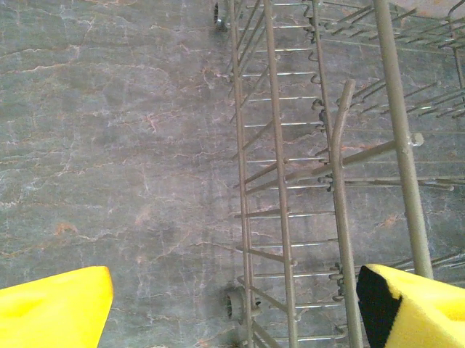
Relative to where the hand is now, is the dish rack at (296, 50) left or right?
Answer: right
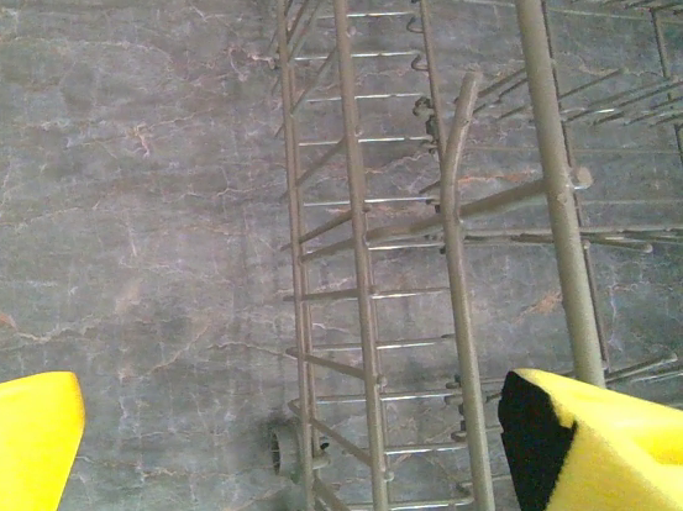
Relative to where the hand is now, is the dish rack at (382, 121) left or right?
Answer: right
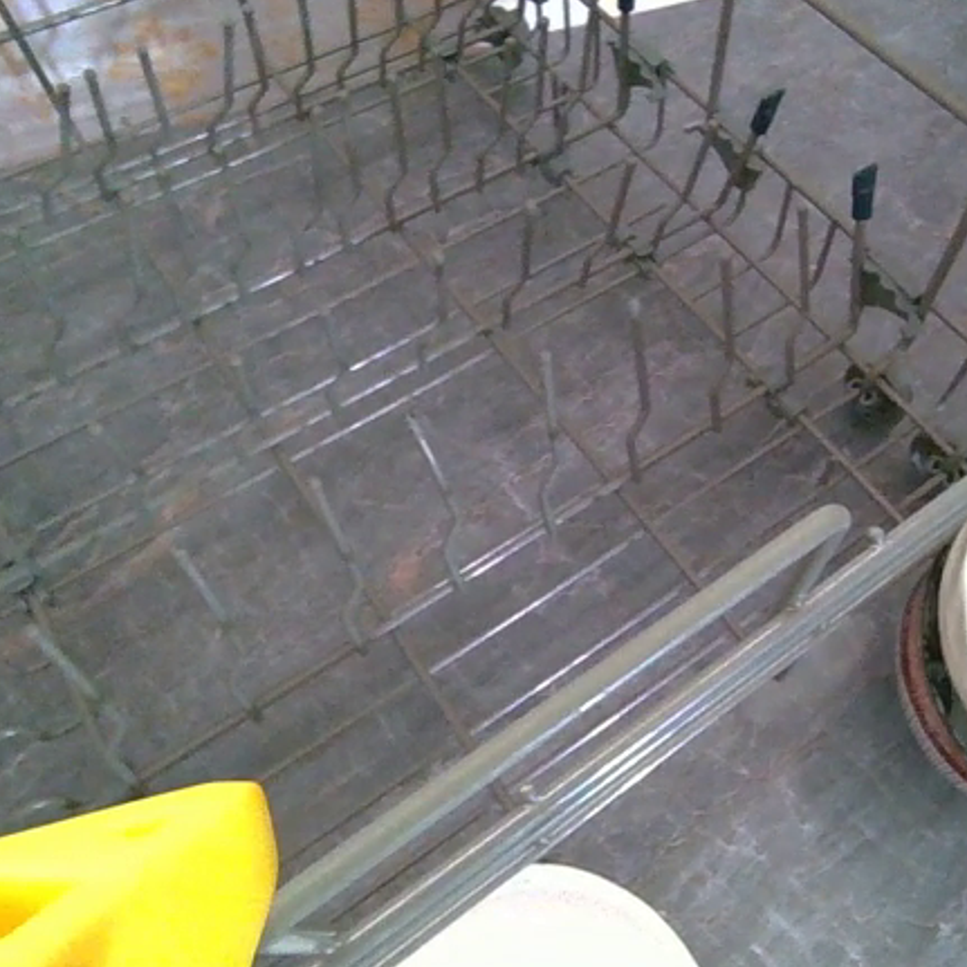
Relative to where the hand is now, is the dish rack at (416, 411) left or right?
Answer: left
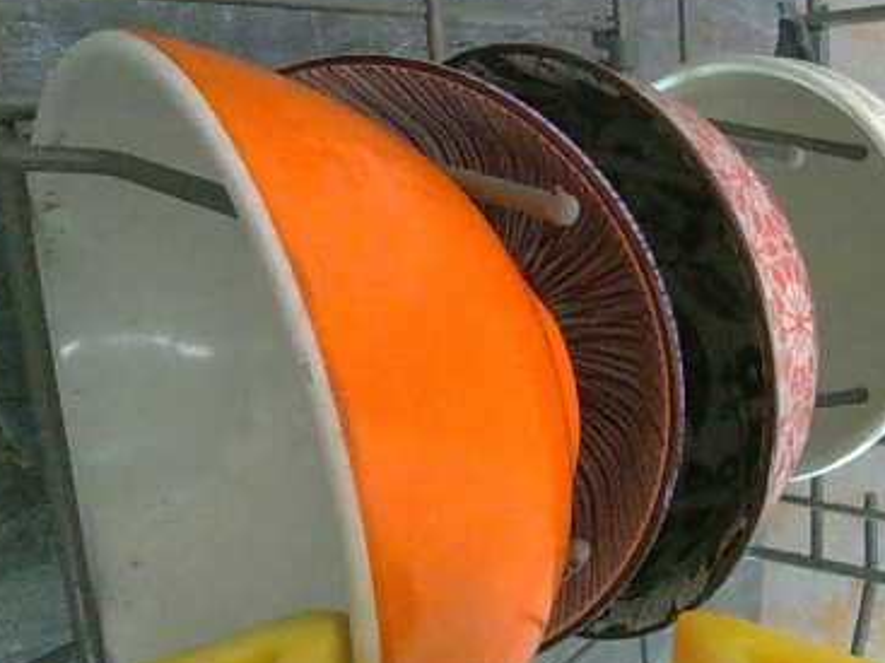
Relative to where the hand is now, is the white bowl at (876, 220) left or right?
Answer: right
